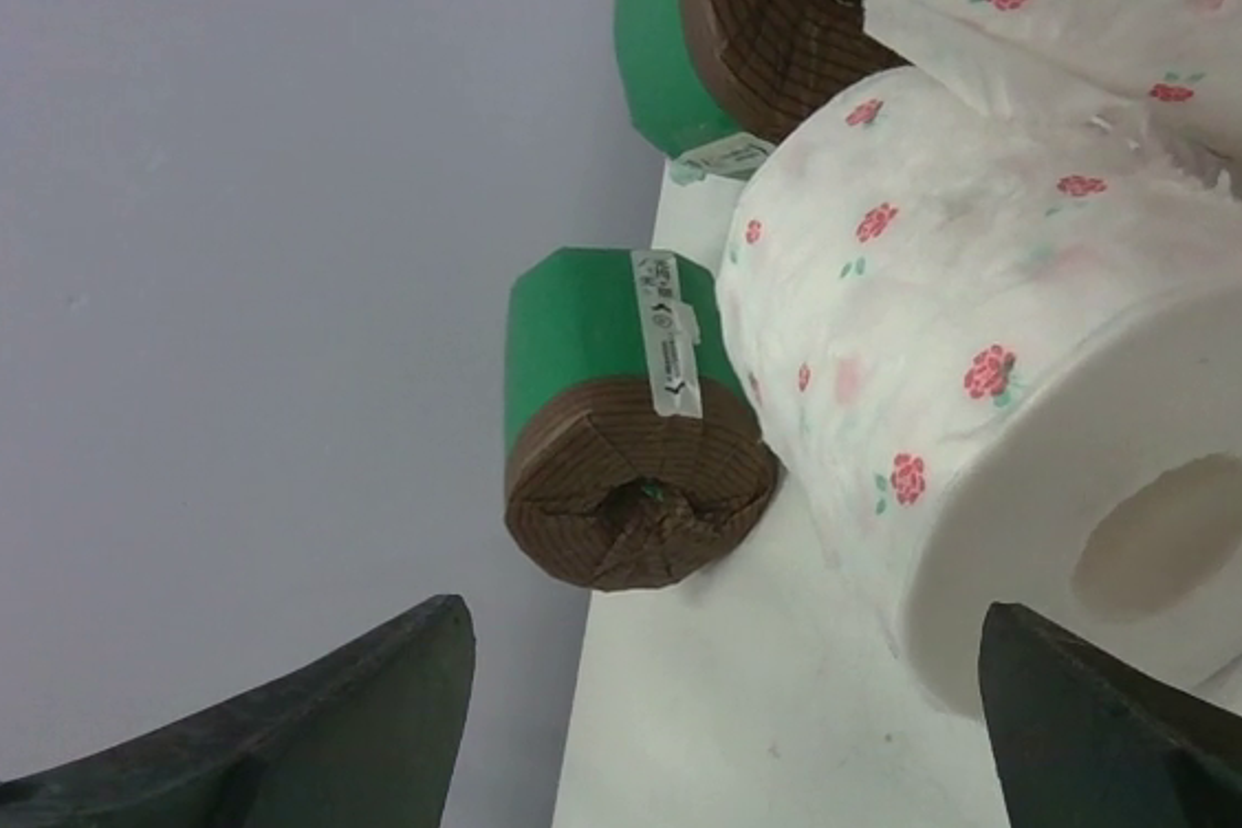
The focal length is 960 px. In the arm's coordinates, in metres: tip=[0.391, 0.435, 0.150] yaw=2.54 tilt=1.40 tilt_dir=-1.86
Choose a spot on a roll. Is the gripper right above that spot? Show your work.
Roll: pixel (1084, 390)
Spot straight below the gripper: (922, 642)
Error right in the picture: about 0.040 m
Error up in the picture: about 0.032 m
Picture right, in the arm's axes = (cos(yaw), sin(yaw)) = (cos(2.54), sin(2.54)) = (-0.824, 0.566)
Picture up, in the arm's axes = (-sin(yaw), cos(yaw)) = (-0.566, -0.824)
Move = error right * picture right + error up * picture up = 0.040 * (-0.824, 0.566) + 0.032 * (-0.566, -0.824) = (-0.051, -0.004) m
Target = tip + move = (0.391, 0.435) + (-0.051, -0.004) = (0.340, 0.431) m
Length of the move = sqrt((-0.051)^2 + (-0.004)^2) = 0.051 m
Lined up (within 0.02 m)? 0.051 >= 0.02, so no
